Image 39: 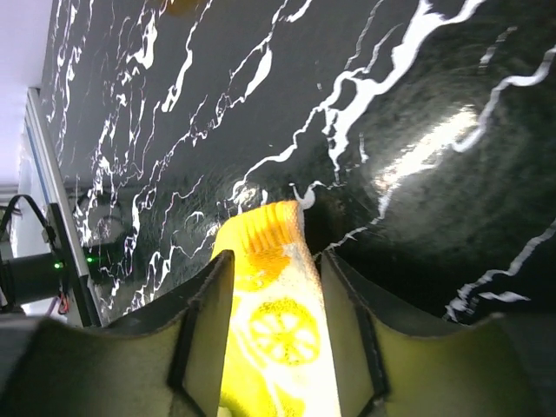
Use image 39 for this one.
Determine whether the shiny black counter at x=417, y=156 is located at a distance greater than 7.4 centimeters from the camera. Yes.
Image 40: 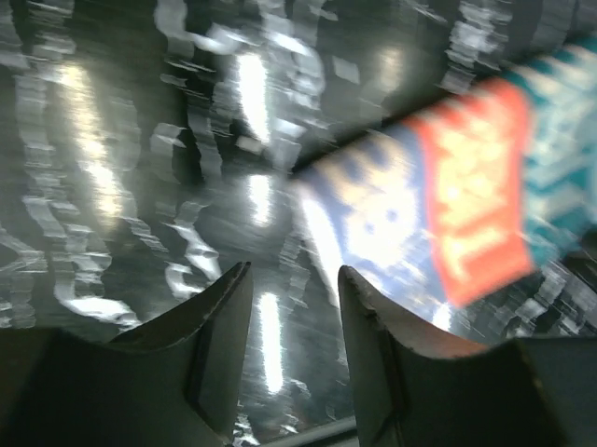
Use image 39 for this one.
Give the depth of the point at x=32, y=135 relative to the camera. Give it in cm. Looks like 54.5 centimeters.
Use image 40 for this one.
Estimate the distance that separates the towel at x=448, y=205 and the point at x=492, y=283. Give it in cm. roughly 9.0 centimeters
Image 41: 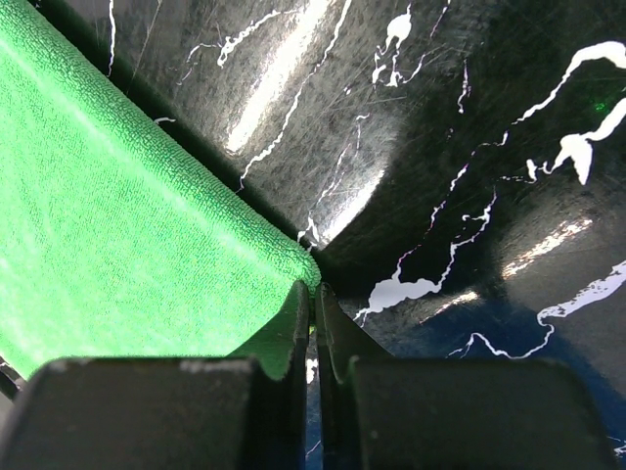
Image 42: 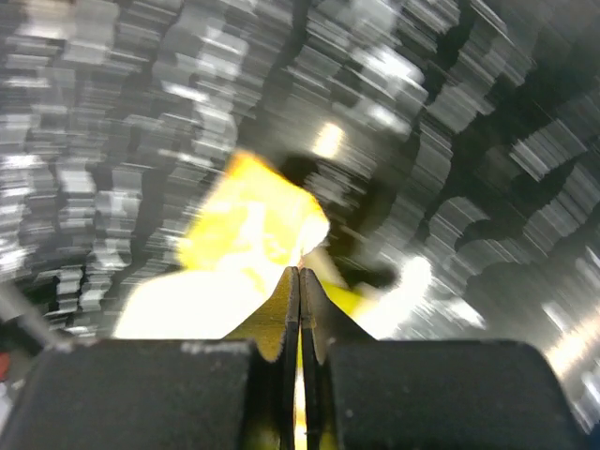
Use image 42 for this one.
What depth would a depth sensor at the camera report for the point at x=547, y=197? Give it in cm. 19.0 centimeters.
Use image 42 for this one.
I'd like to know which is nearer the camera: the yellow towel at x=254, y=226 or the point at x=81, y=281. the yellow towel at x=254, y=226
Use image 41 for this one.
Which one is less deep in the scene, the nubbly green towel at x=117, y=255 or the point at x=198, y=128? The point at x=198, y=128 is nearer the lens.
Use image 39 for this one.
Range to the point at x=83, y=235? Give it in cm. Depth: 41.9 centimeters.
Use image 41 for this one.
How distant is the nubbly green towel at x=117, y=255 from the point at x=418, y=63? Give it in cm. 15.8 centimeters
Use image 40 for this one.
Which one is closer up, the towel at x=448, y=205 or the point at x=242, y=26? The point at x=242, y=26 is closer.
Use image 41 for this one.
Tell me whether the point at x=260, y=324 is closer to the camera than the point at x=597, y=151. No.
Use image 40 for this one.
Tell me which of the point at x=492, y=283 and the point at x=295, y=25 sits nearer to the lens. Should be the point at x=295, y=25.
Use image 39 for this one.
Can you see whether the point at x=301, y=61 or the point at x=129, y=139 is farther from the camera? The point at x=129, y=139.
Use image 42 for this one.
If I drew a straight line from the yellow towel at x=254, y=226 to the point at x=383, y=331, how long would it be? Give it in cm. ~11.0 centimeters
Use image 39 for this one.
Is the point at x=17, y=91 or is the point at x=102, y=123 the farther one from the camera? The point at x=17, y=91 lies farther out.
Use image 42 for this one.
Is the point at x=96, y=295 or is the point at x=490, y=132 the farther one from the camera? The point at x=96, y=295, it's more distant.
